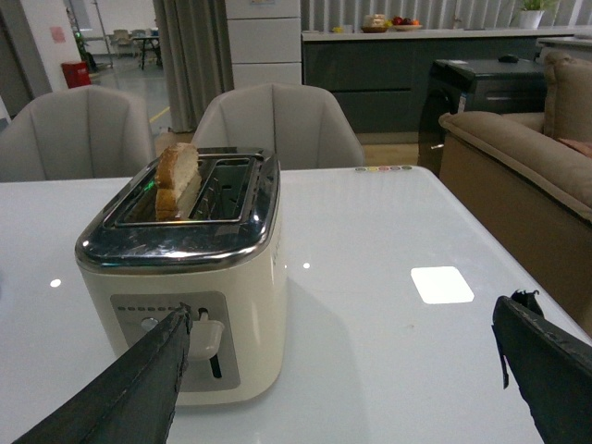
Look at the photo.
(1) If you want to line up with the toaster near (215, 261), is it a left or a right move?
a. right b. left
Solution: b. left
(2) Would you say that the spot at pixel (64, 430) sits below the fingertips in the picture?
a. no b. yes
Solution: b. yes
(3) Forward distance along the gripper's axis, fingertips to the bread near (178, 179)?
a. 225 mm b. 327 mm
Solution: a. 225 mm
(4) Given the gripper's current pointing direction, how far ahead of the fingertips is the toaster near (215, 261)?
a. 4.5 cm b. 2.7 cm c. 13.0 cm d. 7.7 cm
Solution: c. 13.0 cm
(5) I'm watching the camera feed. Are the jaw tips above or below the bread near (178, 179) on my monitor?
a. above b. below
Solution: b. below
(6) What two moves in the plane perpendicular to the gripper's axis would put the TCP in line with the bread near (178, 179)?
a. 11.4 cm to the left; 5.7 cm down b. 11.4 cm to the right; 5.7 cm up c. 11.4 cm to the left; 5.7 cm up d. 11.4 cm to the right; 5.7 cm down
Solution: a. 11.4 cm to the left; 5.7 cm down
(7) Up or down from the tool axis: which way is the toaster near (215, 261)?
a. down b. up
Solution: a. down
